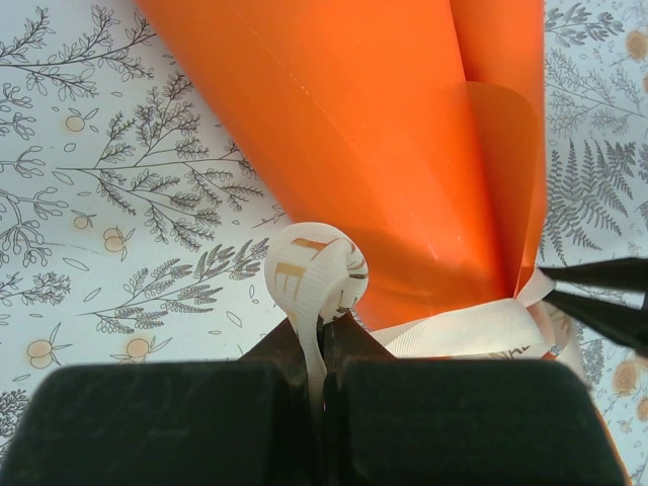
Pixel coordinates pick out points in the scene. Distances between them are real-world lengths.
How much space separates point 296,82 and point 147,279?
13.9cm

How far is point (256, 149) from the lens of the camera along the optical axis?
7.67 inches

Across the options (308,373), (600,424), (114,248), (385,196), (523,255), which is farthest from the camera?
(114,248)

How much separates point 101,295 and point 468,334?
0.632 ft

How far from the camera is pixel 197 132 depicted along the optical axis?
0.239 meters

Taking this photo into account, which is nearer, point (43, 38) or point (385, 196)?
point (385, 196)

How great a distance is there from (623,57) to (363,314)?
36.8cm

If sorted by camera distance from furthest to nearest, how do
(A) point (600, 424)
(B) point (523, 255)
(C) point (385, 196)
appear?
(B) point (523, 255)
(C) point (385, 196)
(A) point (600, 424)

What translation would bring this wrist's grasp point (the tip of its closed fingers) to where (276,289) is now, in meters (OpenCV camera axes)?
(-0.013, -0.006, -0.039)

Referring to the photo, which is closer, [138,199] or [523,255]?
[523,255]

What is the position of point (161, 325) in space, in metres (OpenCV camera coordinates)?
(-0.092, 0.047, 0.228)

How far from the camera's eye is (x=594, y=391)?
339 millimetres

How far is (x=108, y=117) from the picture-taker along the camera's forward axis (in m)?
0.223

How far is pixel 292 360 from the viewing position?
3.14 inches

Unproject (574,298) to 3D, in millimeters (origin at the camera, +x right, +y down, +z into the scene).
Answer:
(144, 31, 222)

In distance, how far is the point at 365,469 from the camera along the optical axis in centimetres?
2.9

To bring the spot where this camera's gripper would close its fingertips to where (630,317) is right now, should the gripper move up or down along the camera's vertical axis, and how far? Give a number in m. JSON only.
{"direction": "down", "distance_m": 0.019}

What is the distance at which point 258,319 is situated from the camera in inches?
9.72

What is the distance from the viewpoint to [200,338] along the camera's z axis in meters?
0.235

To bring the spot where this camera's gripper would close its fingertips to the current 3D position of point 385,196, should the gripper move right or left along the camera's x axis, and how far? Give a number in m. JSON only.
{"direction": "right", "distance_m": 0.028}

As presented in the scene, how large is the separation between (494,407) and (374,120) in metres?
0.156

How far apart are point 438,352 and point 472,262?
0.171ft

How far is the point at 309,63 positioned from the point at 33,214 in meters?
0.166

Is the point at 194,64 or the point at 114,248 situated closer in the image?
the point at 194,64

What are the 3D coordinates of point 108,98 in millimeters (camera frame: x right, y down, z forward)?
(-120, -82, 223)

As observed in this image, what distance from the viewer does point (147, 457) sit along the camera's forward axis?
29mm

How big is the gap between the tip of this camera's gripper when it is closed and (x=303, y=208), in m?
0.059
